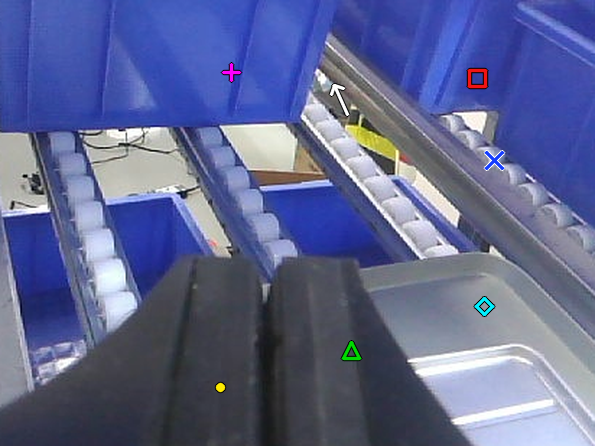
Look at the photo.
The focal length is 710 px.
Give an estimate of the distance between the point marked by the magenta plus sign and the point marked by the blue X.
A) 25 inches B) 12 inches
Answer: B
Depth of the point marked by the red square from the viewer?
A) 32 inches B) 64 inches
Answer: A
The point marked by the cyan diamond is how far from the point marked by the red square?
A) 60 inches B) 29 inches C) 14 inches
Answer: C
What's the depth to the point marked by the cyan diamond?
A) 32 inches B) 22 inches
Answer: B
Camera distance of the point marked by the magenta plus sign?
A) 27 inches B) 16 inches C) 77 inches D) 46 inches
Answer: A
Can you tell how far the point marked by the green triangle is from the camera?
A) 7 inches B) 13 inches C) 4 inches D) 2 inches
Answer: C
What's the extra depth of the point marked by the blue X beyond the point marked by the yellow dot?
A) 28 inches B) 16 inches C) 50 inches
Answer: A
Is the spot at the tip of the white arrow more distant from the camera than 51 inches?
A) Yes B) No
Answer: B
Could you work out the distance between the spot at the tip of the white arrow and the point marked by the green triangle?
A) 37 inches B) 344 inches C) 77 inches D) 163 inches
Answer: A
